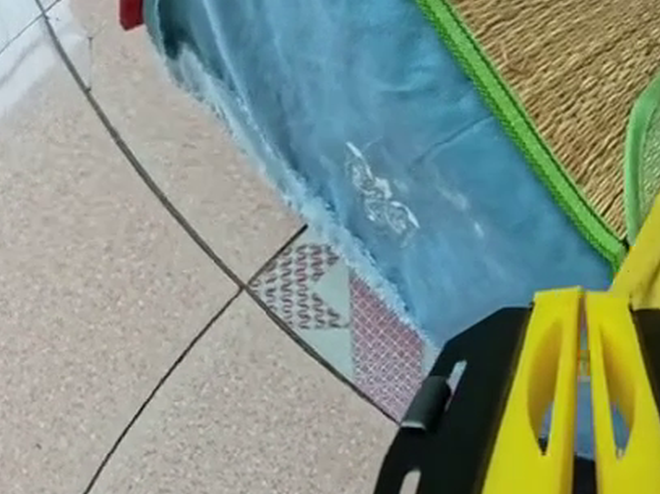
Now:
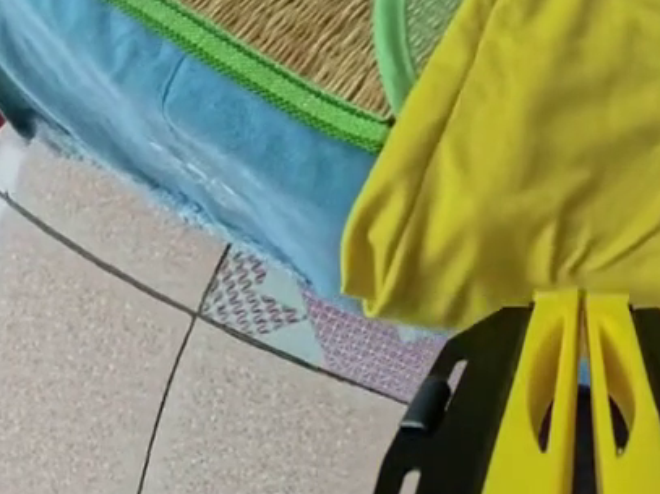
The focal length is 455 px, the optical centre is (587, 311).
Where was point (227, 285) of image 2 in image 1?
[284, 271]
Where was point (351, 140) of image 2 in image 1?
[596, 245]
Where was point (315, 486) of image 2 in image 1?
[302, 486]
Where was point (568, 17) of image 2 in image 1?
out of view
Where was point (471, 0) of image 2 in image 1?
out of view
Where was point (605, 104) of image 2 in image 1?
out of view
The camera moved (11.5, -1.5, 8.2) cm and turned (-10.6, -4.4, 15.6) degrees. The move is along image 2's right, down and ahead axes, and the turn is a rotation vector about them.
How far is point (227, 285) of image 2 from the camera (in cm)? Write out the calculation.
In image 1: (284, 271)
Lens distortion: too large to triangulate
Estimated depth ≈ 60.8 cm
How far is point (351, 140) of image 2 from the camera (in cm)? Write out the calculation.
In image 1: (596, 245)
Lens distortion: too large to triangulate
Estimated depth ≈ 18.1 cm
